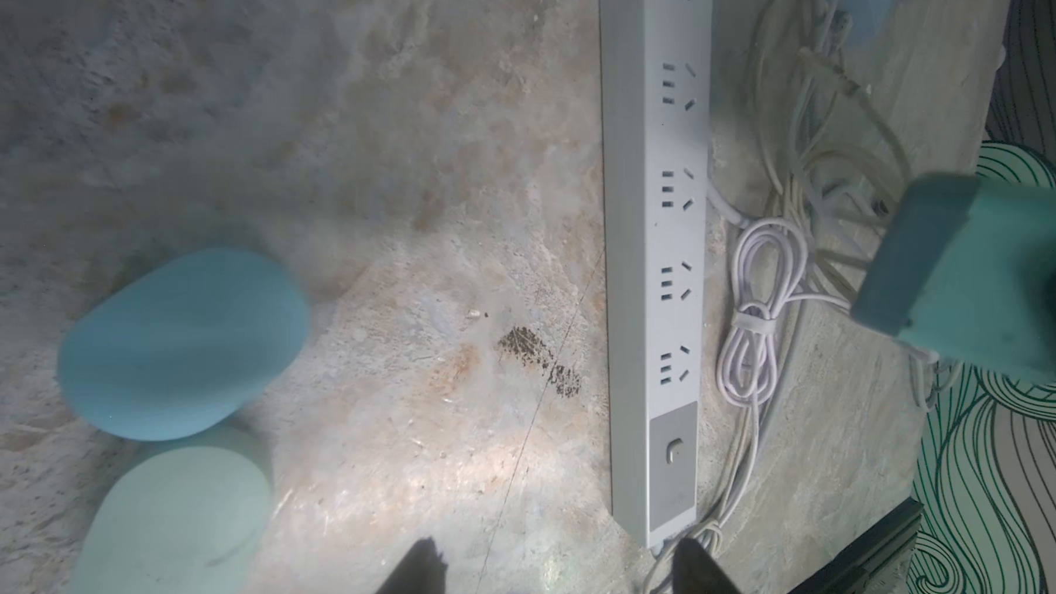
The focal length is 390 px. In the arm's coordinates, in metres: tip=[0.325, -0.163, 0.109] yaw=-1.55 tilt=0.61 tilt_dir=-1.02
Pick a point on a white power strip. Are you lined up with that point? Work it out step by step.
White power strip: pixel (653, 6)
Where the gripper would land if it went straight down: (438, 413)
Gap right in the image ≈ 0.089 m
Gap up in the image ≈ 0.164 m
Image right, in the arm's axes = (cos(yaw), sin(yaw)) = (cos(-1.55), sin(-1.55)) = (0.021, -1.000)
Image up, in the arm's axes = (-sin(yaw), cos(yaw)) = (1.000, 0.021)
Move = gap right × image right + gap up × image up = 0.089 × (0.021, -1.000) + 0.164 × (1.000, 0.021) = (0.166, -0.086) m
New position = tip + move = (0.325, -0.163) + (0.166, -0.086) = (0.491, -0.249) m
Distance to move = √(0.166² + (-0.086)²) = 0.187 m
Lined up (within 0.02 m)? 0.187 ≥ 0.02, so no
